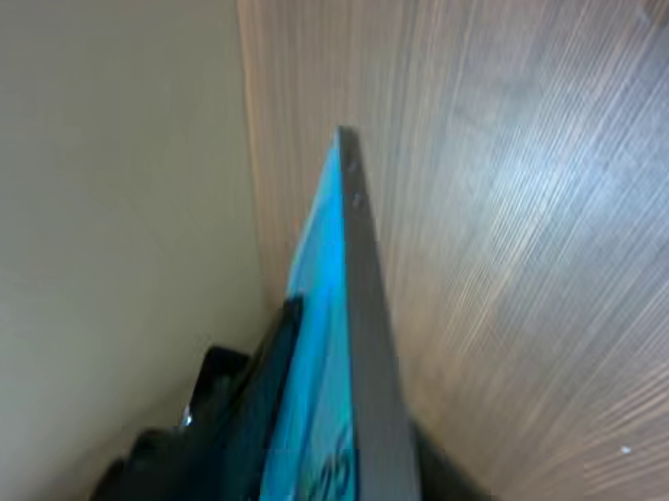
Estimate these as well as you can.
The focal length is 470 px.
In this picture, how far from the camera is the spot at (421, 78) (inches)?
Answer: Its depth is about 15.2 inches.
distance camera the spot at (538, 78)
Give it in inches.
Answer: 12.6 inches, roughly.
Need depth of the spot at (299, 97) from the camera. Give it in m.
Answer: 0.511 metres, roughly.
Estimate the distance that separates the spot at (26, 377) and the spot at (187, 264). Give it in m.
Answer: Around 0.253 metres.
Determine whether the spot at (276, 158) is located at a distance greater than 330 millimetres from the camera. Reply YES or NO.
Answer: YES
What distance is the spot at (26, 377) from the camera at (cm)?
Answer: Looks like 57.8 centimetres.
